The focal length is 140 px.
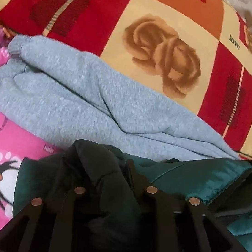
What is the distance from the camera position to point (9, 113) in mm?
134

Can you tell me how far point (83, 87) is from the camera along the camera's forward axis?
212 millimetres

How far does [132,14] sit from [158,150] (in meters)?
0.31

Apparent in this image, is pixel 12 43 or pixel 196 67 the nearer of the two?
pixel 12 43

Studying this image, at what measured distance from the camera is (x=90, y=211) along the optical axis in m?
0.07

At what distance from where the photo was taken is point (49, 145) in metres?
0.15

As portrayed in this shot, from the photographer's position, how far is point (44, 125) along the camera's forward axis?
0.499 ft

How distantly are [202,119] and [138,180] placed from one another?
316 mm

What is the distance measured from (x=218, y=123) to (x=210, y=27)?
0.935ft

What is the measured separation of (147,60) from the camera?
28.6 cm

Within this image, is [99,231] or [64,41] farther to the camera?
[64,41]

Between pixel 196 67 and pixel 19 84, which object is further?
pixel 196 67

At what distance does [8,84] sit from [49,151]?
0.401 feet

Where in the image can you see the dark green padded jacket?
(195,173)

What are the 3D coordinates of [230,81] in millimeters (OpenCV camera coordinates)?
(320, -136, 326)

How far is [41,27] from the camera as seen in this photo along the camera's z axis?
0.680 ft

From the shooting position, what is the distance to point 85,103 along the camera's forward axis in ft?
0.72

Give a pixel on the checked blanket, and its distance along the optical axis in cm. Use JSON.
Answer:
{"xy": [161, 49], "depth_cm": 28.4}

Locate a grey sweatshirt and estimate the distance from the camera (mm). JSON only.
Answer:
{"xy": [81, 100], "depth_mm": 218}

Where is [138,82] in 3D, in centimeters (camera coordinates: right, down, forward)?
(2.6, -8.8, 27.6)
